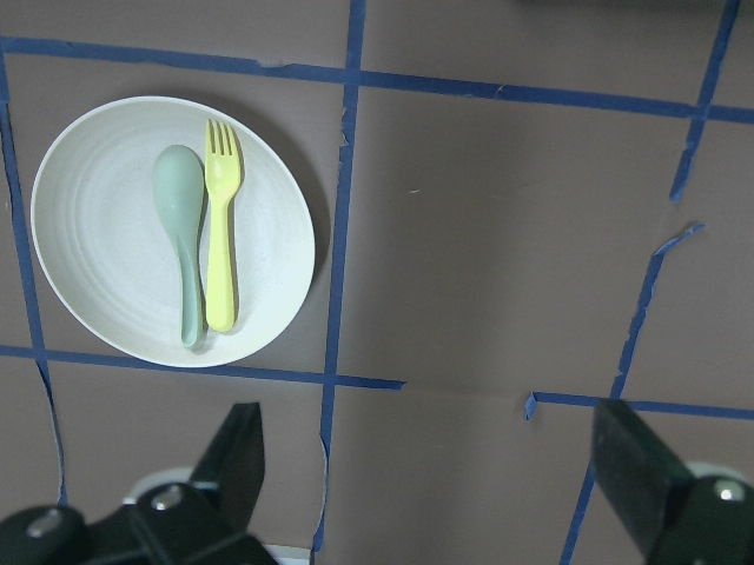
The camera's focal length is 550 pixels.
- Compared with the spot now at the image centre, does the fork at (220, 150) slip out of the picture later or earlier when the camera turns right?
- Earlier
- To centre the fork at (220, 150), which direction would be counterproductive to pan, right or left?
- Right
